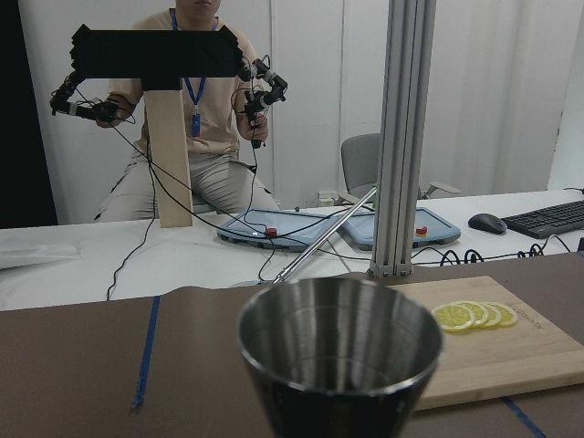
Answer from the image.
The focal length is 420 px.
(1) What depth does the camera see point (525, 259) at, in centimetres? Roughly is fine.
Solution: 81
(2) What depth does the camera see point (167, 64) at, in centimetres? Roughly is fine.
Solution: 113
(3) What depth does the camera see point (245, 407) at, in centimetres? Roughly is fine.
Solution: 46
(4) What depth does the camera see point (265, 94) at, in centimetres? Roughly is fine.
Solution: 125
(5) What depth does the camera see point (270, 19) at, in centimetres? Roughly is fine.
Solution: 239
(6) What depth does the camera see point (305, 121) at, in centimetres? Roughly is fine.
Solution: 263
